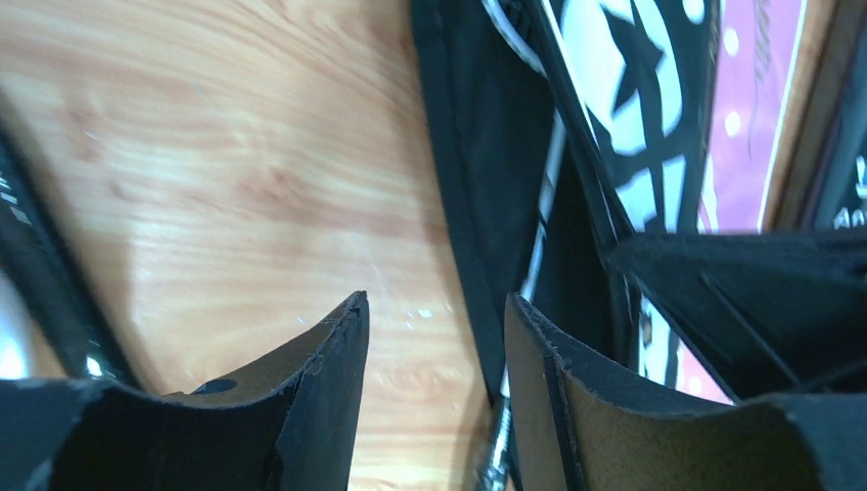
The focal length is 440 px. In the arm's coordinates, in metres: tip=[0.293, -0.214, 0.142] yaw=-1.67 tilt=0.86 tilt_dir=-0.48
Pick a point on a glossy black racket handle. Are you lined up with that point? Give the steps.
Glossy black racket handle: at (37, 260)
Spot straight below the gripper: (349, 254)
Gap right in the image ≈ -0.144 m
Gap up in the image ≈ 0.005 m
Image right, in the arm's axes = (cos(yaw), sin(yaw)) = (cos(-1.67), sin(-1.67)) = (-0.099, -0.995)
Image up, in the arm's axes = (-sin(yaw), cos(yaw)) = (0.995, -0.099)
Move = gap right × image right + gap up × image up = -0.144 × (-0.099, -0.995) + 0.005 × (0.995, -0.099) = (0.019, 0.143) m
Goal = tip + move = (0.293, -0.214) + (0.019, 0.143) = (0.312, -0.071) m
Length of the move = √(0.019² + 0.143²) = 0.144 m
Lined up (within 0.02 m)? 0.144 ≥ 0.02, so no
